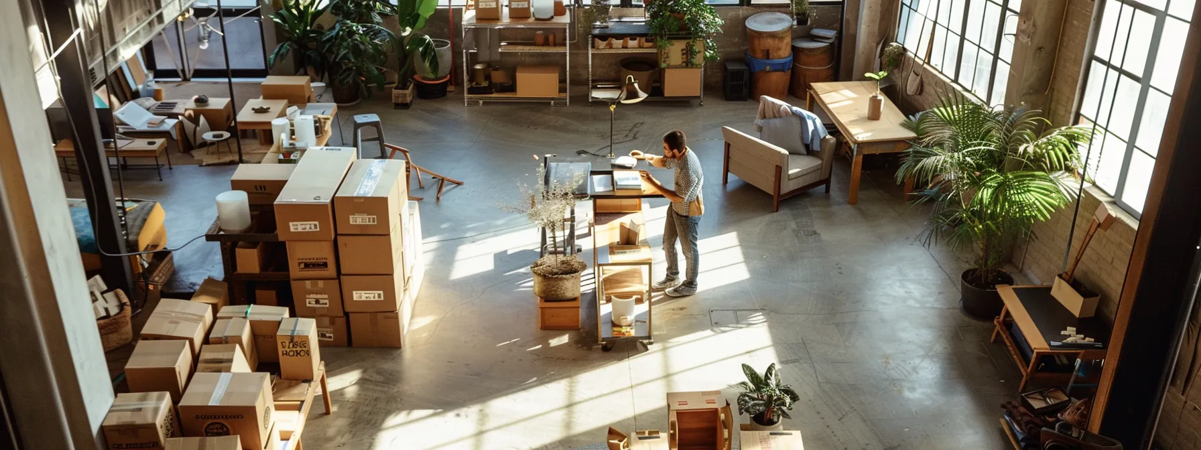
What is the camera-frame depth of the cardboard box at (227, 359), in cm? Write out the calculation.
Opposite edges: (195, 370), (252, 370)
Real size across the line of sight: about 33.7 cm
Apparent size = 252 - 195 = 57 px
Focal length: about 970 px
Distance = focal length * real size / apparent size = 970 * 33.7 / 57 = 573.5 cm
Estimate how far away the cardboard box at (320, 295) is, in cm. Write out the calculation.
Opposite edges: (292, 297), (342, 298)
Real size across the line of sight: about 36.2 cm
Apparent size = sqrt((342 - 292)^2 + (298 - 297)^2) = 50 px
Distance = focal length * real size / apparent size = 970 * 36.2 / 50 = 702.3 cm
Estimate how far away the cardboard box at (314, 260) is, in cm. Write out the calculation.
Opposite edges: (287, 260), (337, 260)
Real size across the line of sight: about 35.5 cm
Apparent size = 337 - 287 = 50 px
Distance = focal length * real size / apparent size = 970 * 35.5 / 50 = 688.7 cm
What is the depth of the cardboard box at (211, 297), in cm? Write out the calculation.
Opposite edges: (199, 285), (228, 303)
Real size across the line of sight: about 25.0 cm
Apparent size = sqrt((228 - 199)^2 + (303 - 285)^2) = 34 px
Distance = focal length * real size / apparent size = 970 * 25.0 / 34 = 713.2 cm
